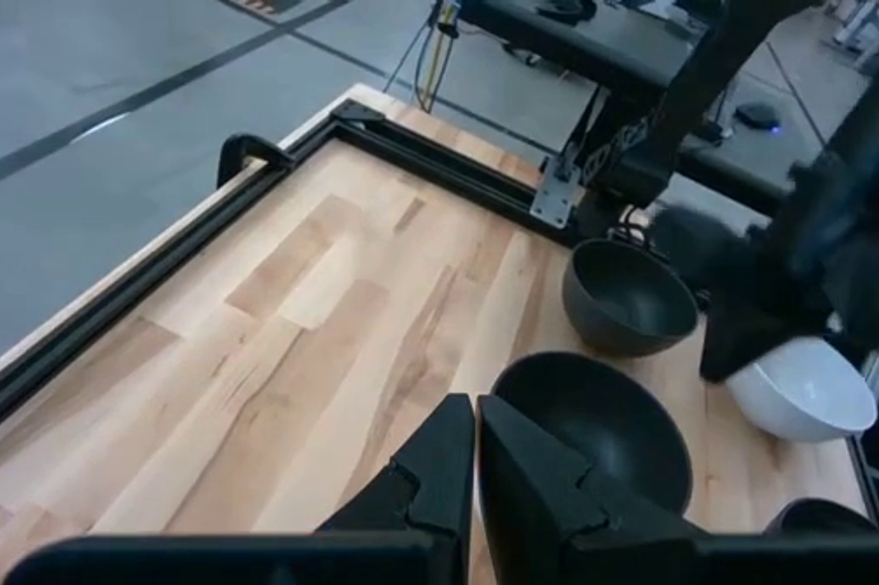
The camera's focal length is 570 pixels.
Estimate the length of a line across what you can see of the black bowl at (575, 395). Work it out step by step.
Real span ~ 14.2 cm
Edges: (523, 358), (691, 477)
Apparent span = sqrt((691 - 523)**2 + (477 - 358)**2) = 206 px
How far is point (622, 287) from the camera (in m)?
0.658
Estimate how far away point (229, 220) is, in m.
0.583
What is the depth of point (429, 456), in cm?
7.7
